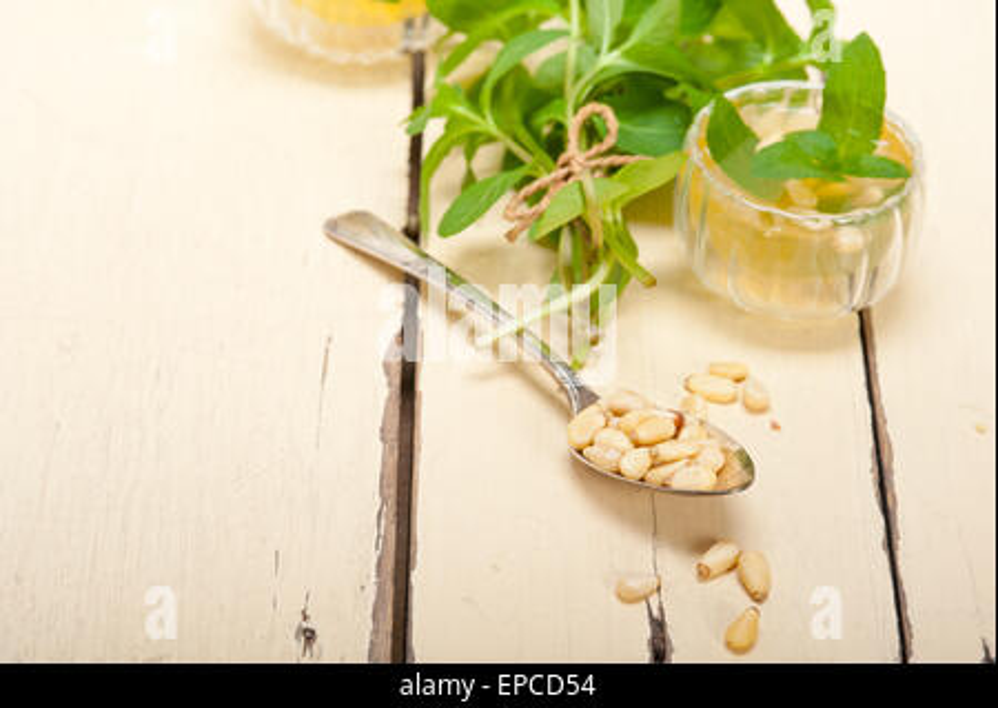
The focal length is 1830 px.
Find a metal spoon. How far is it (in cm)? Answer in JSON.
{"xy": [484, 305], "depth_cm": 53.1}
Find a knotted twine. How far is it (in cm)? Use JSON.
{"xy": [568, 169], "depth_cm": 52.9}
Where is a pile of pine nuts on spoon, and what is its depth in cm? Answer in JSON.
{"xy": [668, 433], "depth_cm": 49.6}
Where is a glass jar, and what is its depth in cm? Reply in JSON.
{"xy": [795, 225], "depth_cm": 51.0}
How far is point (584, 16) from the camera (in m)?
0.555
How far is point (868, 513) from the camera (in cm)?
50.4
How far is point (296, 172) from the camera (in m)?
0.579
